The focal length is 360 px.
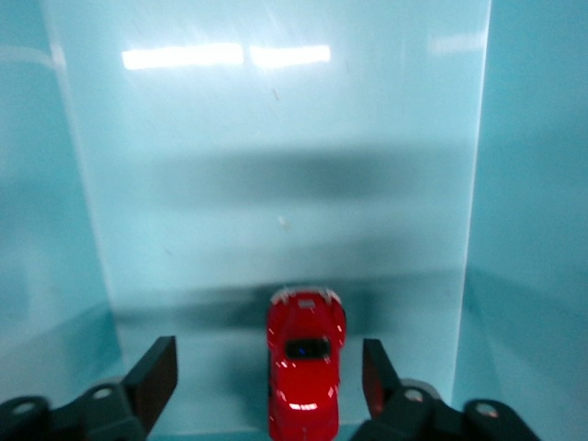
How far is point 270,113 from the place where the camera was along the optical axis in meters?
0.19

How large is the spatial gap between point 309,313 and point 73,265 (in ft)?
0.41

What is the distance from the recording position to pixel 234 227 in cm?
20.5

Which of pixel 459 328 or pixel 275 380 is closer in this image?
pixel 275 380

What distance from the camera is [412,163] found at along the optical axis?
199 millimetres

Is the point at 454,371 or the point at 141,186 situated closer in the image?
the point at 141,186

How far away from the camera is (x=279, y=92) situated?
18.4 centimetres

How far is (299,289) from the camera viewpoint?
212 mm

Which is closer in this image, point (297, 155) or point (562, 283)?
point (562, 283)

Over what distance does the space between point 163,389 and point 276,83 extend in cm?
15.0

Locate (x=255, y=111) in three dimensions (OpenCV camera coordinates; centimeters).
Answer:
(-2.1, -5.8, 18.7)

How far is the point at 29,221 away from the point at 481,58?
0.23 m

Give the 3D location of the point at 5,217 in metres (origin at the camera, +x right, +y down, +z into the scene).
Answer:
(-0.119, -0.002, 0.144)

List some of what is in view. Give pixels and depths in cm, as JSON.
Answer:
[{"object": "toy", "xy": [304, 363], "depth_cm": 17.6}]

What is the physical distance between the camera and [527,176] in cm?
16.2

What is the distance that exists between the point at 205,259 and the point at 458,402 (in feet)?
0.64

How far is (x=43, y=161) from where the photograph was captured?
0.544 ft

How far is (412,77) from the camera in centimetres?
18.5
